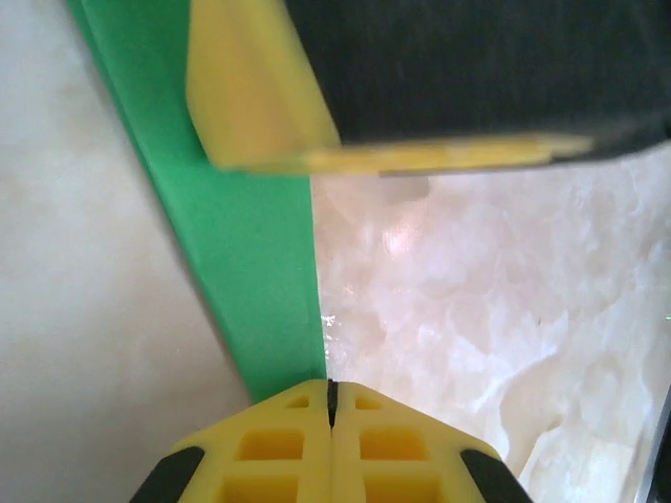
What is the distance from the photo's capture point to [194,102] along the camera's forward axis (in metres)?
0.072

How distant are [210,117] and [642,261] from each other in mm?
196

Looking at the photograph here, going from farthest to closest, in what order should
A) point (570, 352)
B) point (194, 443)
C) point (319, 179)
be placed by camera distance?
point (570, 352), point (319, 179), point (194, 443)

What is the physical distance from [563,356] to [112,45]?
16.2 cm

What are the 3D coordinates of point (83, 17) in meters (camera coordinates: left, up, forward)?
(0.046, 0.045, 0.077)

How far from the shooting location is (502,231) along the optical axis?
13.5 centimetres

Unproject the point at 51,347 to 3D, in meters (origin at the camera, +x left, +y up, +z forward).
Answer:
(0.049, -0.016, 0.072)

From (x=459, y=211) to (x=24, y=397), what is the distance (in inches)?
4.49

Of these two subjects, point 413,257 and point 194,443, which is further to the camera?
point 413,257

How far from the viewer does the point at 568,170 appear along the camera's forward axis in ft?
0.517

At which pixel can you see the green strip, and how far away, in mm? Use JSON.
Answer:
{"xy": [252, 262], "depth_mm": 90}

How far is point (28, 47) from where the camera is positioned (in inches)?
2.92

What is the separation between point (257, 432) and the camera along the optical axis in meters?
0.071

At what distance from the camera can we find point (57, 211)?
74 millimetres

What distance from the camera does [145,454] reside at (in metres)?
0.078

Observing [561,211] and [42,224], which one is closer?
[42,224]

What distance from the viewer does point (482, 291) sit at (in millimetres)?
128

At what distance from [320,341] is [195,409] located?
31mm
